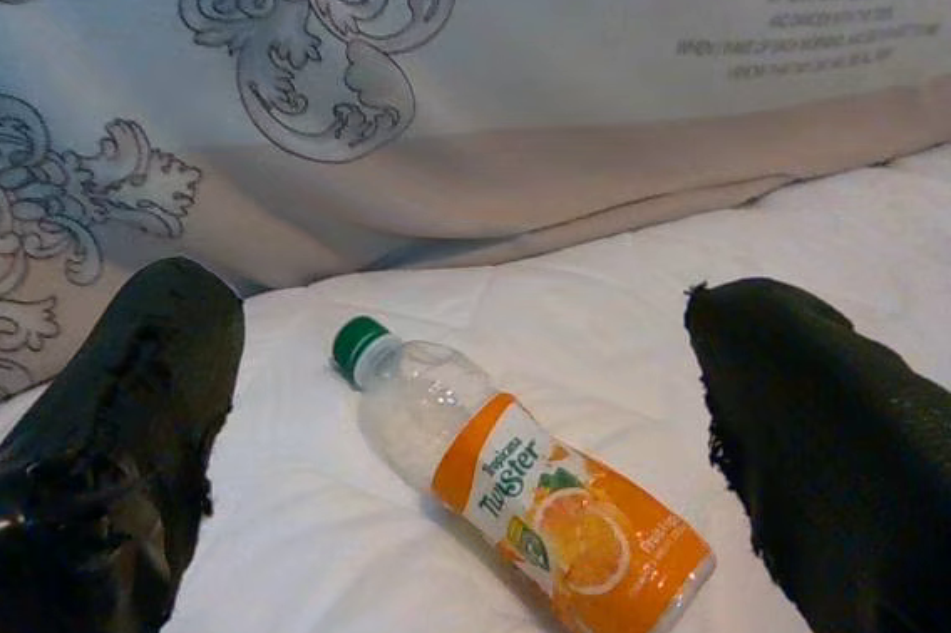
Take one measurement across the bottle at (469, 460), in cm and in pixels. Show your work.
Actual span ~ 17.9 cm
Edge pixels: (336, 360), (677, 617)
Apparent span = sqrt((677 - 336)**2 + (617 - 360)**2) = 427 px
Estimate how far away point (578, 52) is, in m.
0.445
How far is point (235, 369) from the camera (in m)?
0.096
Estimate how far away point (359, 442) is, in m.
0.314
